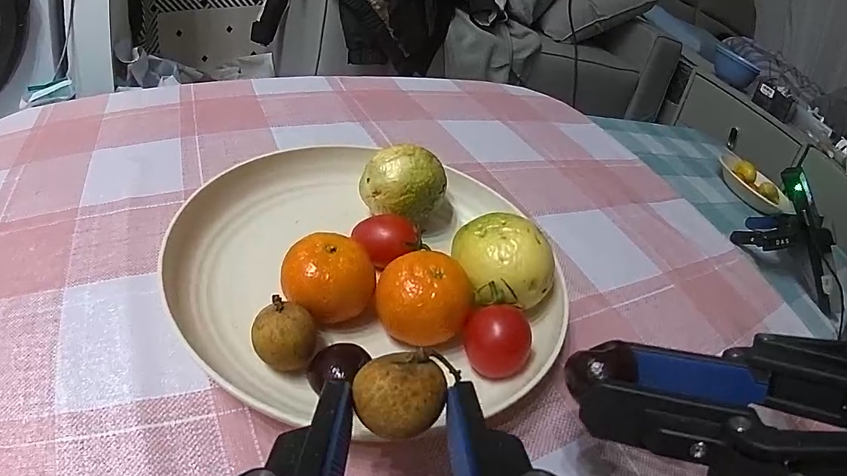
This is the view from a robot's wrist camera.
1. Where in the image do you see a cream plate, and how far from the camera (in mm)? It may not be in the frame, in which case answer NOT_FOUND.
(230, 253), 225 mm
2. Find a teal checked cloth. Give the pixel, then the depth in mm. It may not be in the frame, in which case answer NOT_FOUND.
(674, 148), 833 mm
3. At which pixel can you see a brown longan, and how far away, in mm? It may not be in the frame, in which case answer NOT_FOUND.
(397, 397), 111 mm
